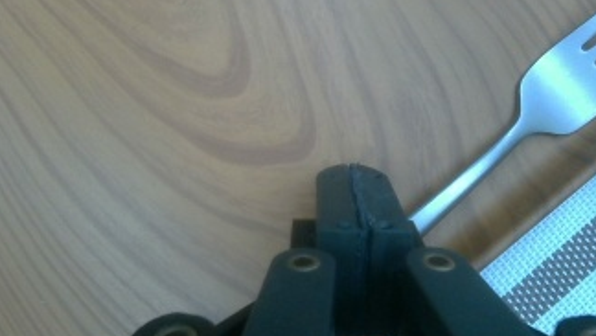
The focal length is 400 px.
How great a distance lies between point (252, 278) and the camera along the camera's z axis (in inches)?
4.47

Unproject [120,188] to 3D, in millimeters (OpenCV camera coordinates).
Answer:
(-51, 6, 116)

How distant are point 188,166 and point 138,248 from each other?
27 millimetres

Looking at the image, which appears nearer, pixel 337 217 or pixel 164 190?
pixel 337 217

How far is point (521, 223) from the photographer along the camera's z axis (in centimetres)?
11.1

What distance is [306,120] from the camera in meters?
0.116

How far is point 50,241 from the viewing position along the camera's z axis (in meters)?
0.116

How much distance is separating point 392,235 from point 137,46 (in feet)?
0.304

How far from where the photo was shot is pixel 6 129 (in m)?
0.119

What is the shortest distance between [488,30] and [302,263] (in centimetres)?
9.2

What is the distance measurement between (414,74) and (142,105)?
0.262ft

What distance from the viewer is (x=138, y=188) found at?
116mm

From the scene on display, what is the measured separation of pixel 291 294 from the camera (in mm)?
61

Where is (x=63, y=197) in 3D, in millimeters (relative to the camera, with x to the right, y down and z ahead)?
(-67, 8, 117)

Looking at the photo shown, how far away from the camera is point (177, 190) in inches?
4.56

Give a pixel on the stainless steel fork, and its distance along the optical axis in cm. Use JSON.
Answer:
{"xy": [556, 98], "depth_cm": 11.3}

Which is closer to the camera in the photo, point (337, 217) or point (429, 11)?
point (337, 217)
